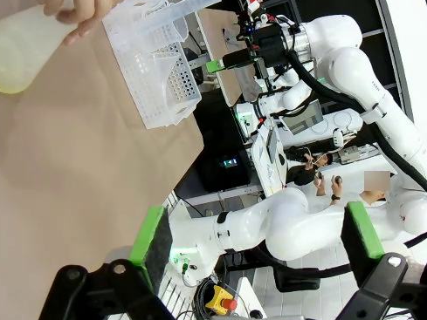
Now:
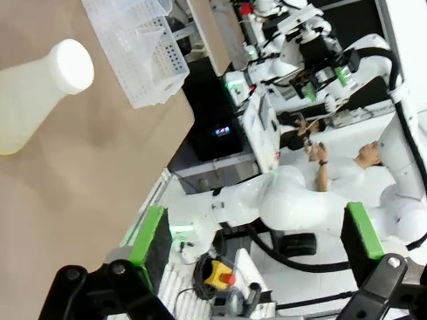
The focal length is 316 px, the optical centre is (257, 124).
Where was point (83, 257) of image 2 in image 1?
[90, 264]
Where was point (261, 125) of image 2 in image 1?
[269, 158]
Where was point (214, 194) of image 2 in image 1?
[219, 219]
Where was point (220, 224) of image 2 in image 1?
[224, 250]
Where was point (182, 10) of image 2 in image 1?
[195, 42]
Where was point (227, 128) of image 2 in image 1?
[235, 160]
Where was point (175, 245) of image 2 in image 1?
[178, 267]
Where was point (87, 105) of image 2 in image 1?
[103, 120]
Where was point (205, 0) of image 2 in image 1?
[219, 32]
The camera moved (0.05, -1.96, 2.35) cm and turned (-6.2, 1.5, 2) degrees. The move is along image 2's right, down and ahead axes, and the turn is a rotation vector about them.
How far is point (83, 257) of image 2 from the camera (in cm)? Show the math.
Match in image 1: (90, 264)
Lens distortion: too large to triangulate
Estimated depth ~ 37.7 cm
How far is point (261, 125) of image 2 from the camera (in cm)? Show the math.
Match in image 1: (269, 158)
Lens distortion: small
With the camera's turn undone = (269, 158) rotated by (6.2, -1.5, -2) degrees = (261, 123)
Disparity in y = 123 - 125 = -2 px, too small to triangulate
Estimated depth ~ 222.9 cm
